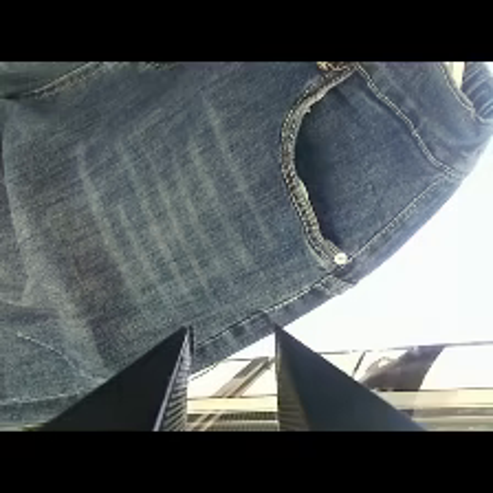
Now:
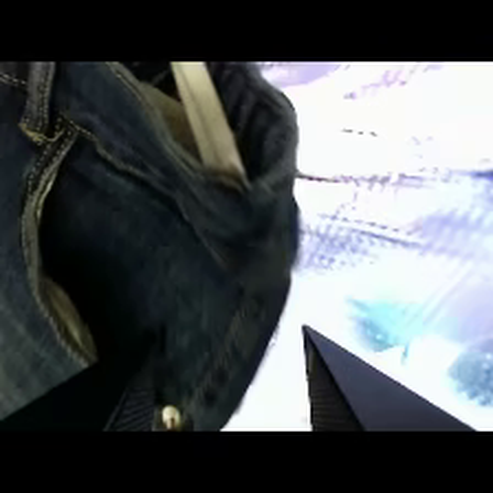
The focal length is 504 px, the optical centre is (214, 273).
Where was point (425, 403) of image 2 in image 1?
on the gripper
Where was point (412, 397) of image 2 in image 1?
on the gripper
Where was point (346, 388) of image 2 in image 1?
on the gripper
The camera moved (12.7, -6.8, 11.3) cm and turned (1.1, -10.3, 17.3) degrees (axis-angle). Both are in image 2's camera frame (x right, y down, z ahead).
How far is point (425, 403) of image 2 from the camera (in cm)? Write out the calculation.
Match in image 1: it moves with the camera, so can't triangulate
Depth ≈ 11.1 cm
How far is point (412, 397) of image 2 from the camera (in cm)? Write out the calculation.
Match in image 1: it moves with the camera, so can't triangulate
Depth ≈ 11.4 cm
